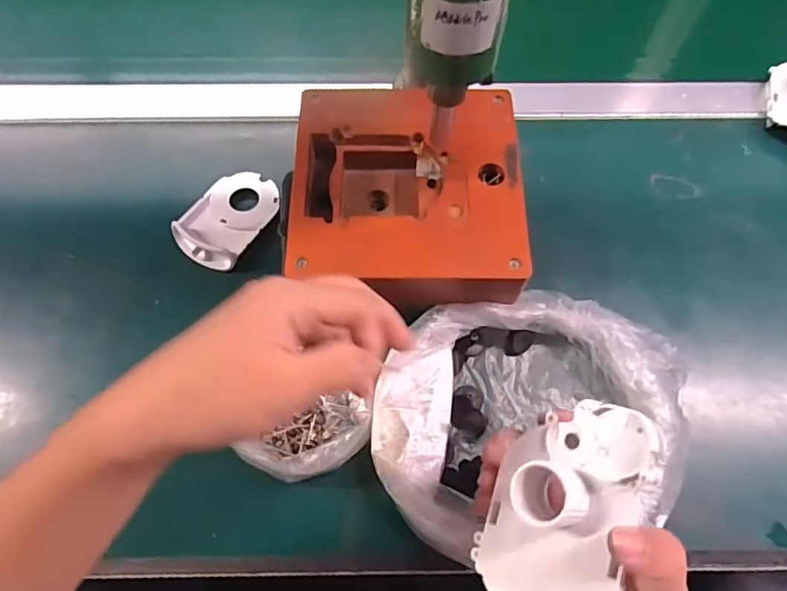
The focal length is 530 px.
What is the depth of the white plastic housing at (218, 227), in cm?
41.6
